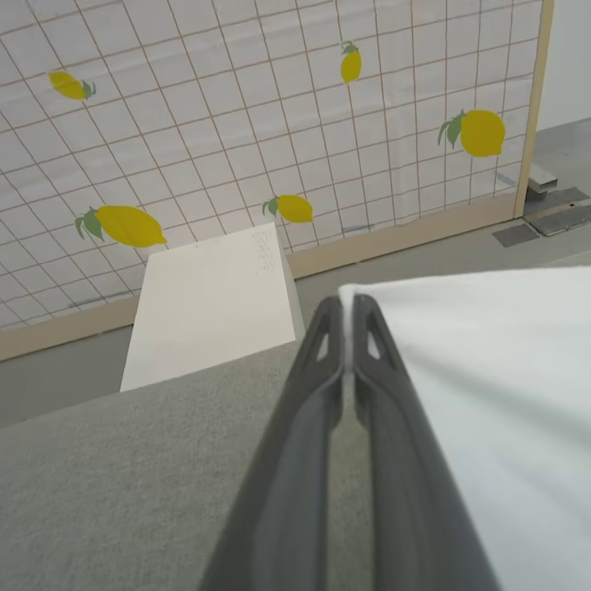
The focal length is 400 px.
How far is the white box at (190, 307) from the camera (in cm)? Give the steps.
Actual size ≈ 23.1 cm
Endpoints: (134, 325), (292, 276)
Apparent size = √((292 - 134)² + (325 - 276)²) = 165 px
Distance from the camera = focal length × actual size / apparent size = 400 × 23.1 / 165 = 56.0 cm
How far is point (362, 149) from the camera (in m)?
0.628
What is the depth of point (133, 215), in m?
0.611
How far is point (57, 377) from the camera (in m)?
0.698
